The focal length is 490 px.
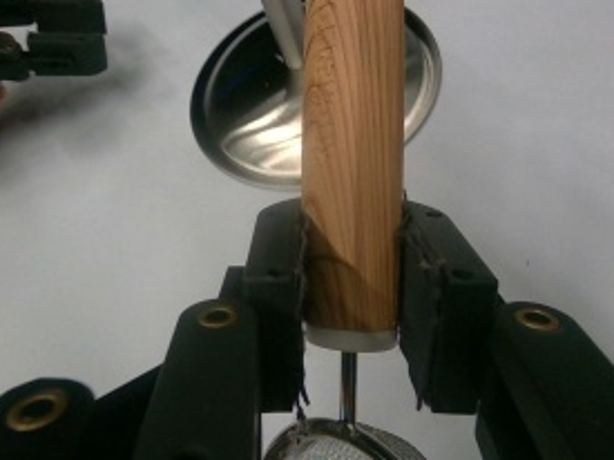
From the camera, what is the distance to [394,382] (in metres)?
0.201

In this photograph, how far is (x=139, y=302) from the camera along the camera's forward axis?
24.6cm

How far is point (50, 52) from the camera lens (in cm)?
26.1

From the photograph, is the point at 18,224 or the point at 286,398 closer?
the point at 286,398

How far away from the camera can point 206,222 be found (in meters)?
0.258

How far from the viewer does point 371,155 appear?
93mm

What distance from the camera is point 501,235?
21.7 centimetres

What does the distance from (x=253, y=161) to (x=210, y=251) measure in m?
0.054

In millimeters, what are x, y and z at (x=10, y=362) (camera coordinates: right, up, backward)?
(-153, -69, -248)

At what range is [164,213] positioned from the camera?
0.267 metres

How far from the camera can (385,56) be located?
0.095 m

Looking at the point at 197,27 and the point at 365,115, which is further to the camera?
the point at 197,27

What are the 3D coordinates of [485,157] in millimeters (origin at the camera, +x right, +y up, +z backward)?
(87, 35, -236)

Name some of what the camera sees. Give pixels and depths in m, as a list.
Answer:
- handle (353, 155): 0.093 m

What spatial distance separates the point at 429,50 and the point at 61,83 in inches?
9.97

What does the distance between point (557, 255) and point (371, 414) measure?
0.103m

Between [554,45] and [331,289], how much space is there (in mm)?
232

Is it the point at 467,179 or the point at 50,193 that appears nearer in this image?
the point at 467,179
